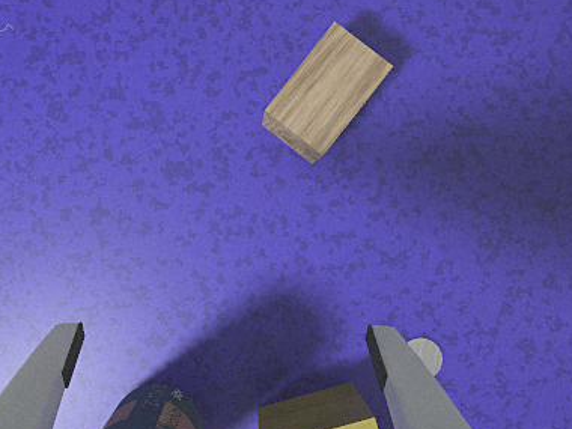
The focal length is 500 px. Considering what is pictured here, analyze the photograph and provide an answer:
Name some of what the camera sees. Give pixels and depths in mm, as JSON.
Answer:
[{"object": "coin", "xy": [428, 352], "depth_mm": 295}, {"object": "block", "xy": [325, 94], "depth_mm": 253}]

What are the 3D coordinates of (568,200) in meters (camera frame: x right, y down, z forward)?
(0.160, -0.008, 0.305)

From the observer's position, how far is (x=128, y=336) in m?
0.282

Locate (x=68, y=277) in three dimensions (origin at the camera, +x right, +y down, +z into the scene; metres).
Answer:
(-0.128, 0.037, 0.279)

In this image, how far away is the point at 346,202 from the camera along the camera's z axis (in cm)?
29.4

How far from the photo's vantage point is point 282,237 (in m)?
0.290

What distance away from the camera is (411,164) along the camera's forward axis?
0.297 m

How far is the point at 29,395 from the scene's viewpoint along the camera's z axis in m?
0.110

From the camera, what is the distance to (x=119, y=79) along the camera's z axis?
282 millimetres

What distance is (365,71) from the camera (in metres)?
0.254

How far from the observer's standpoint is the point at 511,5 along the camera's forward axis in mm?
302
